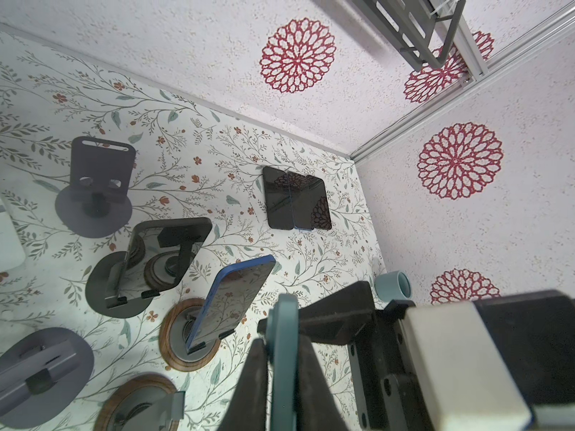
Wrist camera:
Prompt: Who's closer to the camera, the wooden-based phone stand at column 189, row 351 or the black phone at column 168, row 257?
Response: the black phone

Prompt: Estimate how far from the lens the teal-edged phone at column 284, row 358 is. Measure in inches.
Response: ~2.9 in

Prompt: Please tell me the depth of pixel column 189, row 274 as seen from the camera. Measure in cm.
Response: ~38.5 cm

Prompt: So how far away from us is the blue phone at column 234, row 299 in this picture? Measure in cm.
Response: ~26.5 cm

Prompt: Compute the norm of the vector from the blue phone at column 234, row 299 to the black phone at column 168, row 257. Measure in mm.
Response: ~81 mm

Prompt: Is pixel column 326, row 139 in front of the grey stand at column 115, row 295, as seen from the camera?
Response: no

